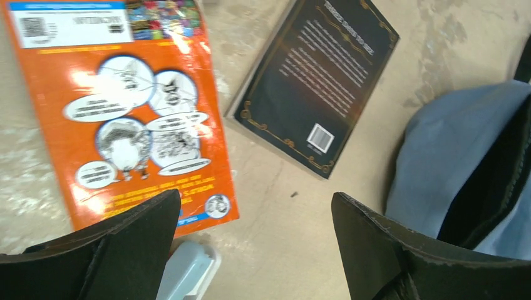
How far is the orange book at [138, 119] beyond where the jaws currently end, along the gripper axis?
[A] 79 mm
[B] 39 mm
[A]
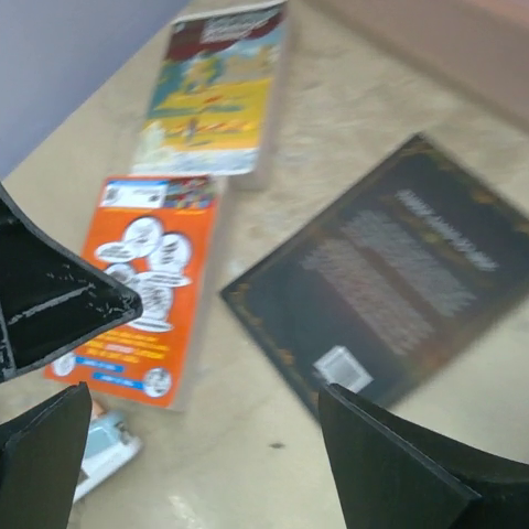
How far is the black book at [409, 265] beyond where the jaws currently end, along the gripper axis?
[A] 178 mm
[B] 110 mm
[A]
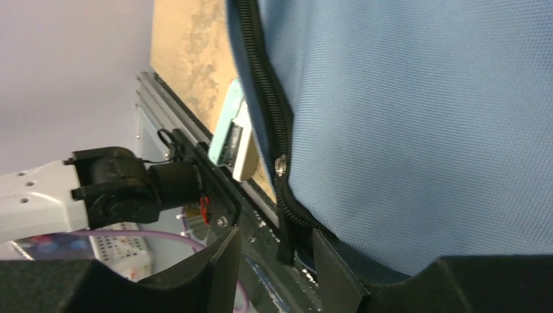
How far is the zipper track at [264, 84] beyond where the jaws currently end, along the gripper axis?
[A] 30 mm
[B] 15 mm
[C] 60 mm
[C]
